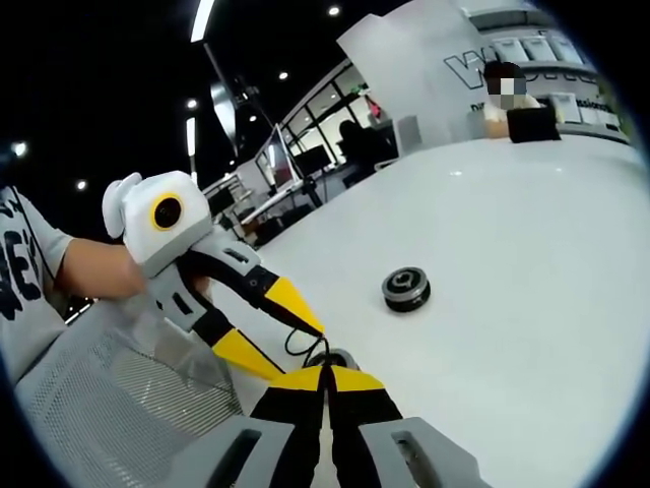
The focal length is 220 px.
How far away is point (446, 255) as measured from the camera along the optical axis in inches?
8.17

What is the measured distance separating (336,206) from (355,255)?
0.378m

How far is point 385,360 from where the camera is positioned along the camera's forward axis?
143 millimetres

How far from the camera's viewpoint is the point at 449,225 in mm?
254

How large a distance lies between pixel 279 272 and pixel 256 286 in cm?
25.9

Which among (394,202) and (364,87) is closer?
(394,202)

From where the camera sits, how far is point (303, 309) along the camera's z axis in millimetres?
141

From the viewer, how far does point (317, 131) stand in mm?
3573

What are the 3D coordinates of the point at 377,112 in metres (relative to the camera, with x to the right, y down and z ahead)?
(0.596, -1.741, 2.044)

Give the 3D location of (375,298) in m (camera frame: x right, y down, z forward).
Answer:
(0.049, 0.038, 0.210)

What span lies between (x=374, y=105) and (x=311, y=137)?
6.658ft

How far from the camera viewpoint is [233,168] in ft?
14.228

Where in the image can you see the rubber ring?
(303, 343)

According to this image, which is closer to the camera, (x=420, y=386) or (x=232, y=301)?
(x=420, y=386)

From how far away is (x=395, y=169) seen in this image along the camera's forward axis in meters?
0.789

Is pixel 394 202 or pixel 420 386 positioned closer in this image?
pixel 420 386

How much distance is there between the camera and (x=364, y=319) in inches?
7.53

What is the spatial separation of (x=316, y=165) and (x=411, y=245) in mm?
2546
